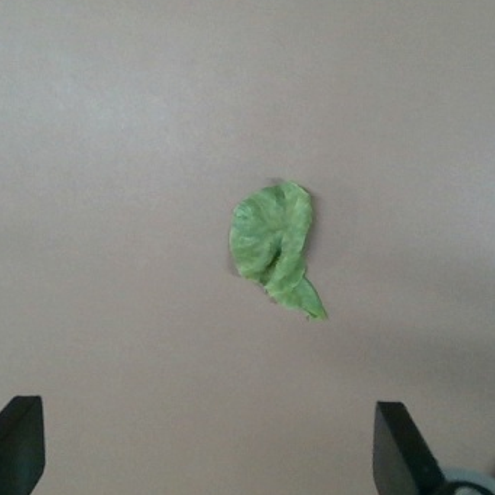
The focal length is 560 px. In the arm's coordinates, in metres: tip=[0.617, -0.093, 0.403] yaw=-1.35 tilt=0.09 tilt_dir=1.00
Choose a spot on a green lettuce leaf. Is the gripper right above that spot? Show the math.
Green lettuce leaf: pixel (272, 221)
Spot straight below the gripper: (261, 268)
Gap right in the image ≈ 0.011 m
Gap up in the image ≈ 0.047 m
Image right, in the arm's axes = (cos(yaw), sin(yaw)) = (cos(-1.35), sin(-1.35)) = (0.219, -0.976)
Image up, in the arm's axes = (-sin(yaw), cos(yaw)) = (0.976, 0.219)
Move = gap right × image right + gap up × image up = 0.011 × (0.219, -0.976) + 0.047 × (0.976, 0.219) = (0.048, 0.000) m
Goal = tip + move = (0.617, -0.093) + (0.048, 0.000) = (0.665, -0.093) m
Distance to move = √(0.048² + 0.000²) = 0.048 m
Lined up (within 0.02 m)? 0.048 ≥ 0.02, so no
